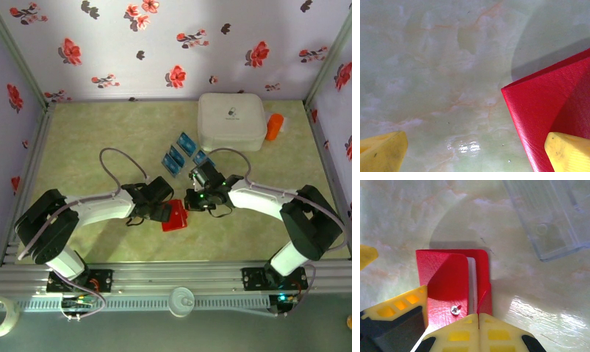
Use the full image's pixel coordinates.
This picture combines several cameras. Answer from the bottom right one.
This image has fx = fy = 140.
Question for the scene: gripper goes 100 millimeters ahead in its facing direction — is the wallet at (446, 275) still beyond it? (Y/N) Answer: N
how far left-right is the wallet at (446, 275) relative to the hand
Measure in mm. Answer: 29 millimeters left, roughly.
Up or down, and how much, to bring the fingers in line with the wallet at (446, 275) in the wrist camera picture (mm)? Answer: Around 10 millimeters up, I think.
